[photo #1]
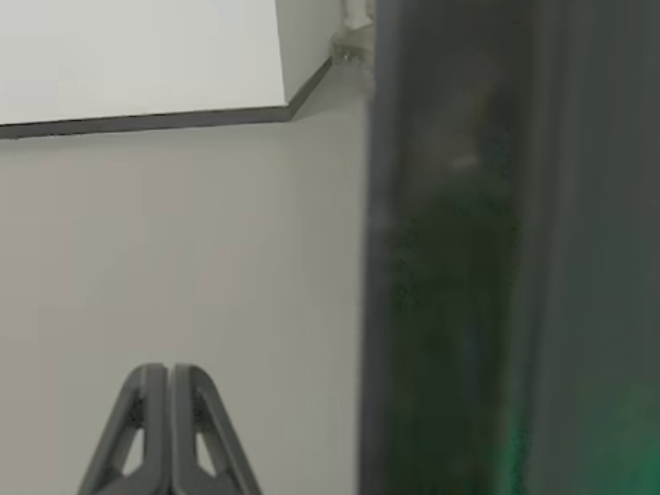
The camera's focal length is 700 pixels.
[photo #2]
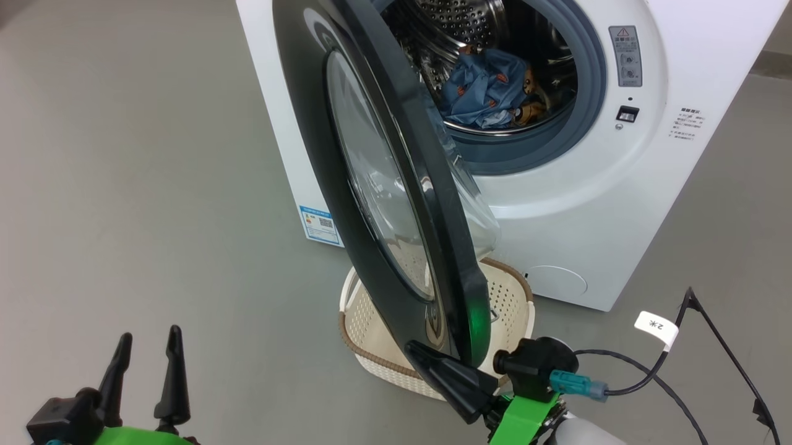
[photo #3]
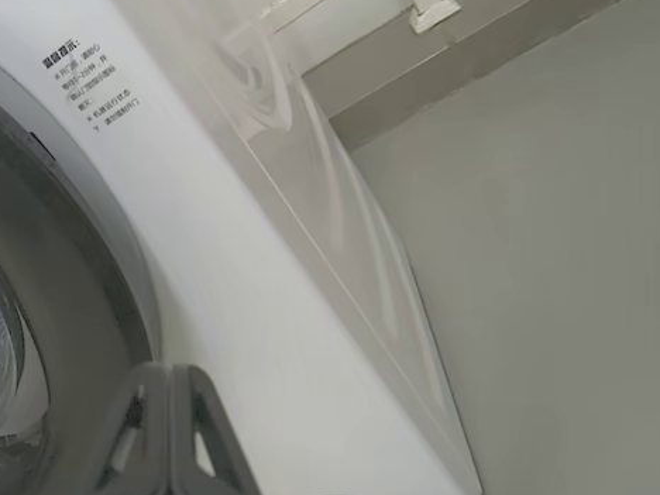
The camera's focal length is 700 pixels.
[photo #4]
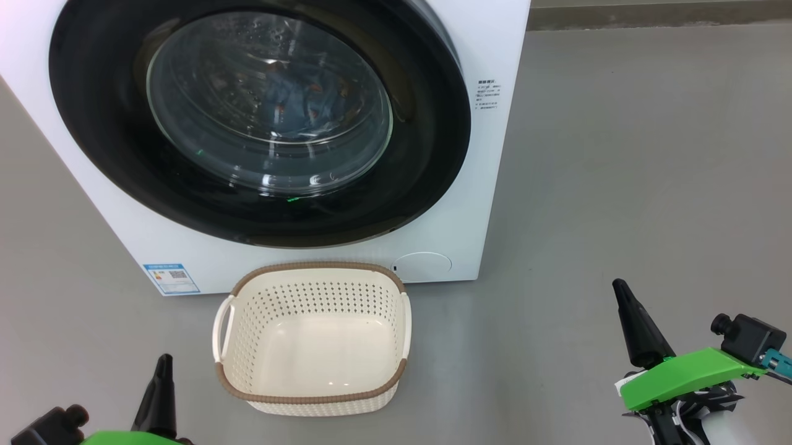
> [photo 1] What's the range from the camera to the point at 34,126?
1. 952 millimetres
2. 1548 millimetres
2
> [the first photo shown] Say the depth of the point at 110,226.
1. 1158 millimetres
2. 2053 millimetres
1
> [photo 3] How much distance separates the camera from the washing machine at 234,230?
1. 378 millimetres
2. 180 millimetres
1
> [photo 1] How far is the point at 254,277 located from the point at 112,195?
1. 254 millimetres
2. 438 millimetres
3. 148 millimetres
2
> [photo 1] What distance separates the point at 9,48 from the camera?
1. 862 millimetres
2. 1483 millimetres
2
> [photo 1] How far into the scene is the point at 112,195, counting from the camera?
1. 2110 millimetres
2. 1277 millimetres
2
